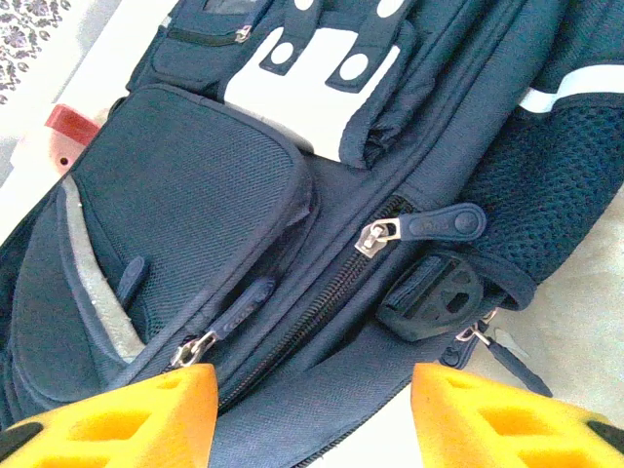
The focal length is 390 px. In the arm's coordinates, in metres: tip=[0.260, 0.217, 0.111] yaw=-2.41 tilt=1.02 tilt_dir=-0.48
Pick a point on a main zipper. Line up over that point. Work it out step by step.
Main zipper: at (321, 302)
Spot straight below the gripper: (377, 395)
Error right in the image ≈ -0.016 m
Error up in the image ≈ 0.032 m
Image right, in the arm's axes = (cos(yaw), sin(yaw)) = (cos(-2.41), sin(-2.41)) = (-0.744, -0.668)
Image up, in the arm's axes = (-sin(yaw), cos(yaw)) = (0.668, -0.744)
Move = error right × image right + error up × image up = -0.016 × (-0.744, -0.668) + 0.032 × (0.668, -0.744) = (0.033, -0.013) m
Goal = tip + move = (0.260, 0.217) + (0.033, -0.013) = (0.293, 0.204) m
Length of the move = √(0.033² + (-0.013)²) = 0.035 m
Lined up already (within 0.02 m)? 0.035 ≥ 0.02, so no
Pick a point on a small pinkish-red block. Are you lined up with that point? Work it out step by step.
Small pinkish-red block: at (70, 132)
Spot straight below the gripper: (377, 395)
Error right in the image ≈ -0.326 m
Error up in the image ≈ 0.276 m
Image right, in the arm's axes = (cos(yaw), sin(yaw)) = (cos(-2.41), sin(-2.41)) = (-0.744, -0.668)
Image up, in the arm's axes = (-sin(yaw), cos(yaw)) = (0.668, -0.744)
Move = error right × image right + error up × image up = -0.326 × (-0.744, -0.668) + 0.276 × (0.668, -0.744) = (0.427, 0.012) m
Goal = tip + move = (0.260, 0.217) + (0.427, 0.012) = (0.687, 0.229) m
Length of the move = √(0.427² + 0.012²) = 0.427 m
Lined up (within 0.02 m)? 0.427 ≥ 0.02, so no
